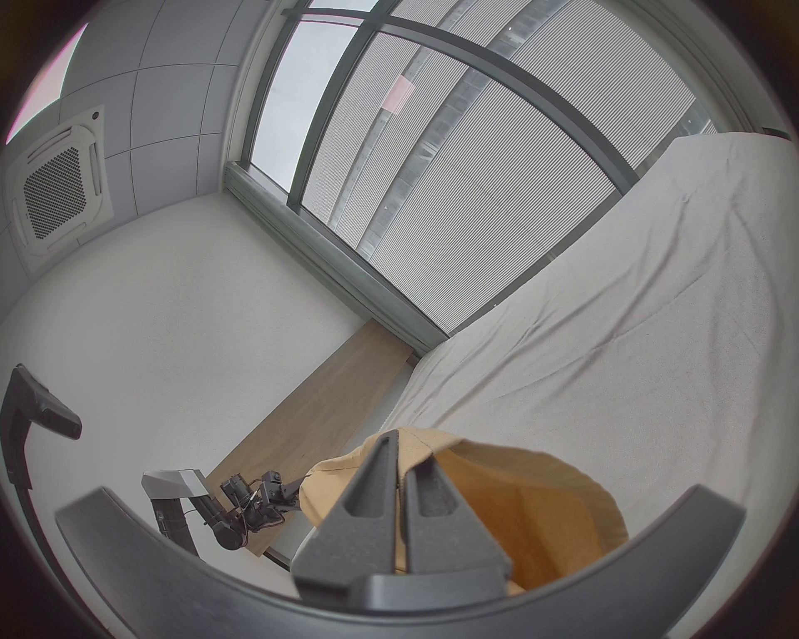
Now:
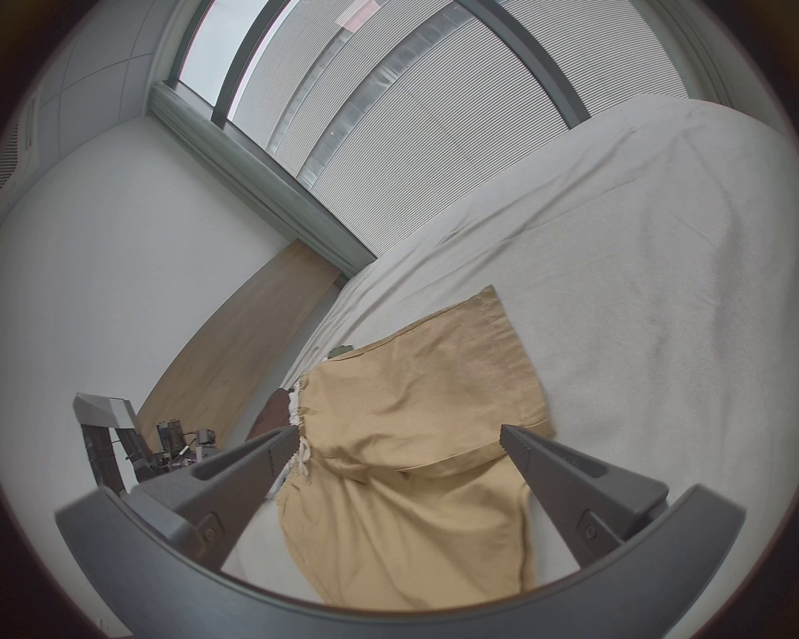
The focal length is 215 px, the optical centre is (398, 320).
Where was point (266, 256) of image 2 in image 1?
[343, 336]
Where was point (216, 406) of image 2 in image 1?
[292, 478]
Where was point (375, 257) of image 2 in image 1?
[446, 335]
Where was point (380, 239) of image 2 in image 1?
[452, 319]
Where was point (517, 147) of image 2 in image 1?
[576, 220]
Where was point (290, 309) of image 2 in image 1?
[367, 387]
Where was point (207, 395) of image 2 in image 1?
[285, 466]
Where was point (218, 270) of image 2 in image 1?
[299, 347]
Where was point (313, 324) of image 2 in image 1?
[388, 402]
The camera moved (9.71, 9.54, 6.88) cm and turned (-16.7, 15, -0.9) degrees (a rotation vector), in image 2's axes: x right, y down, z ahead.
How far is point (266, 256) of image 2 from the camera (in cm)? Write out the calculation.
Match in image 1: (343, 336)
Lens distortion: too large to triangulate
Estimated depth ≈ 121.4 cm
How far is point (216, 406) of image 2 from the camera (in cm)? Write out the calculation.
Match in image 1: (292, 478)
Lens distortion: too large to triangulate
Estimated depth ≈ 72.6 cm
